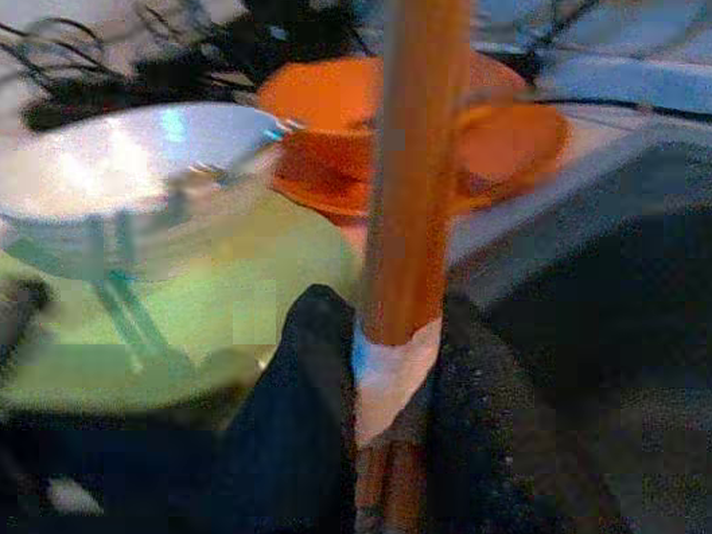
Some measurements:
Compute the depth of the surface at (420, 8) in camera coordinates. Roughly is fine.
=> About 3 inches.
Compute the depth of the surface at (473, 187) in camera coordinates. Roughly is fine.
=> About 14 inches.
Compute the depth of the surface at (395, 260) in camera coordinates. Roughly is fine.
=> About 3 inches.
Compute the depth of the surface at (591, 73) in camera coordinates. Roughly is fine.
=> About 19 inches.
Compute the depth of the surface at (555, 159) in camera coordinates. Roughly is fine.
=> About 15 inches.
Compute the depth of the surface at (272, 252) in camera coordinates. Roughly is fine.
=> About 11 inches.
